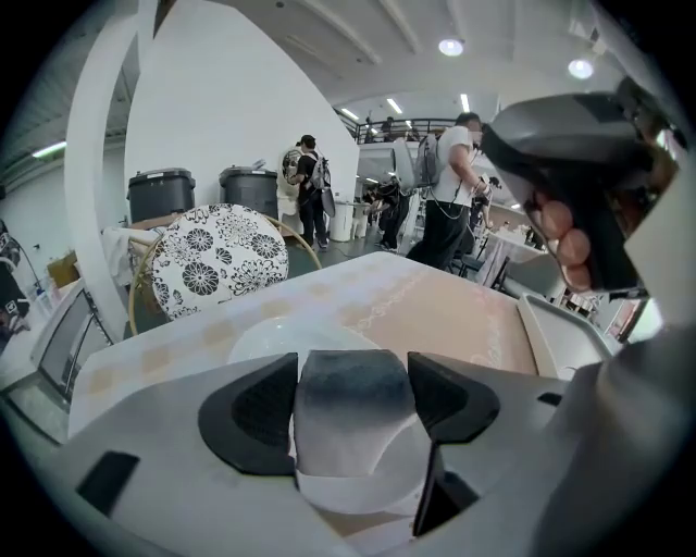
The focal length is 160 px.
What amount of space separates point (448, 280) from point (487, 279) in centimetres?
122.8

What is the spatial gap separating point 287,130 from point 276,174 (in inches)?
47.72

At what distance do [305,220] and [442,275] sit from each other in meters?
2.25

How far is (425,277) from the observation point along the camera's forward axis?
1.110 ft

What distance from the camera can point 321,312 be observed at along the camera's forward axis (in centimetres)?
20.4

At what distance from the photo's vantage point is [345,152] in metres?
2.95

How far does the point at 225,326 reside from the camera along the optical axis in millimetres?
156

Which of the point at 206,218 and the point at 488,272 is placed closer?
the point at 206,218

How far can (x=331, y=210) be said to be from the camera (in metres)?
2.28

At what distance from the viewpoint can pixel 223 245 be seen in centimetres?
40.8

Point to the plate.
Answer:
[270, 339]

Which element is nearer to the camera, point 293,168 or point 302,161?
point 302,161

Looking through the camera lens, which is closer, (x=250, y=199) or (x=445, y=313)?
(x=445, y=313)

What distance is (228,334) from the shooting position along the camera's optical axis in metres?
0.15

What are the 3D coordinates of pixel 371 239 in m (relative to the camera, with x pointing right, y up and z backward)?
(0.449, 0.794, -3.540)

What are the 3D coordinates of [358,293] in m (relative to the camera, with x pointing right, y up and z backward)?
(0.012, -0.027, -0.256)

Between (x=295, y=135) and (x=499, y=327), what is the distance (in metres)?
3.10

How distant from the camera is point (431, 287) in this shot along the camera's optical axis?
0.30m
